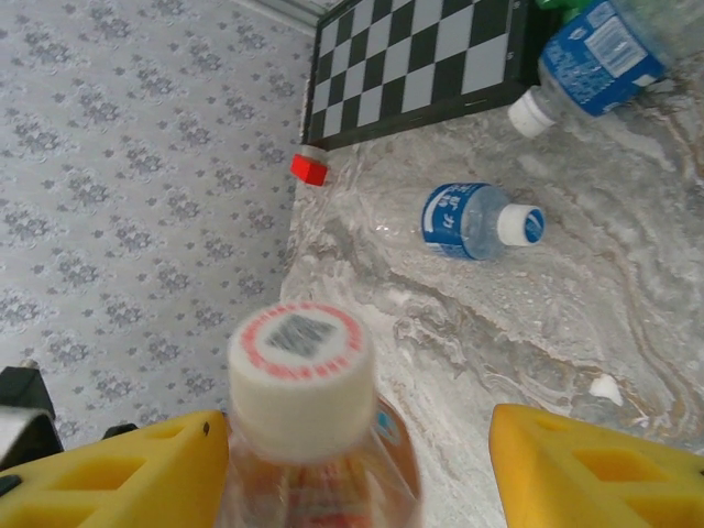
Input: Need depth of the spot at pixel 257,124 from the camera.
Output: ~0.719 m.
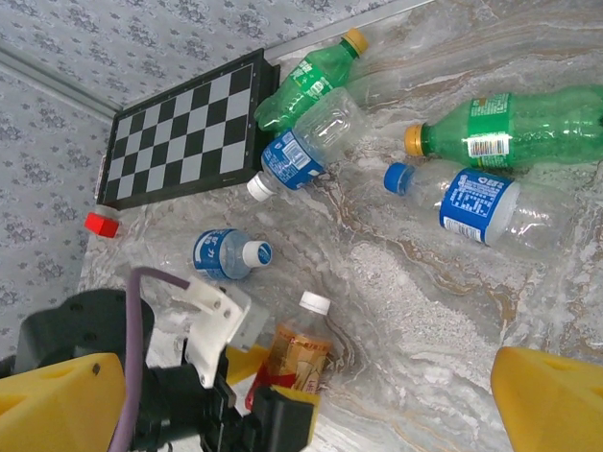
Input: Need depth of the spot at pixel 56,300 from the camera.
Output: ~0.724 m.
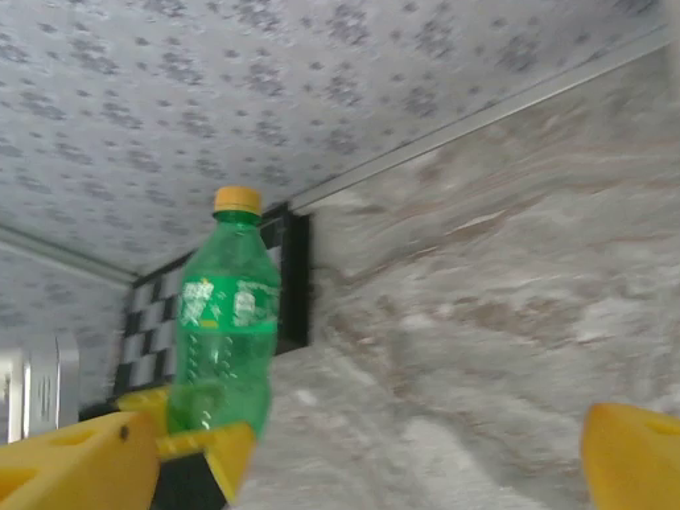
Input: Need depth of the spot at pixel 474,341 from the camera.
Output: ~0.461 m.
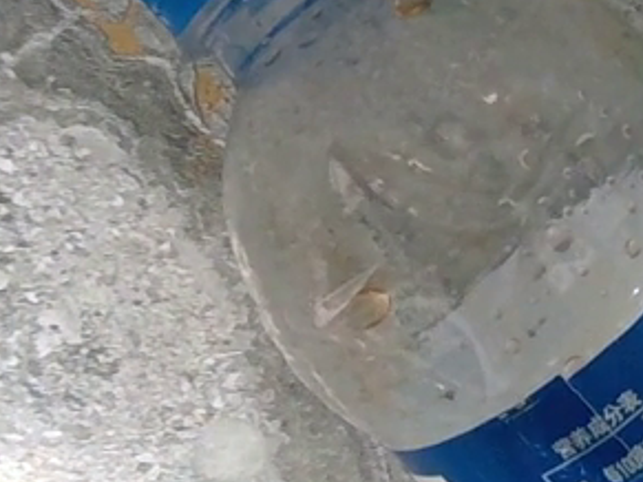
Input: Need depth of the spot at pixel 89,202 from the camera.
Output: ~0.144 m.
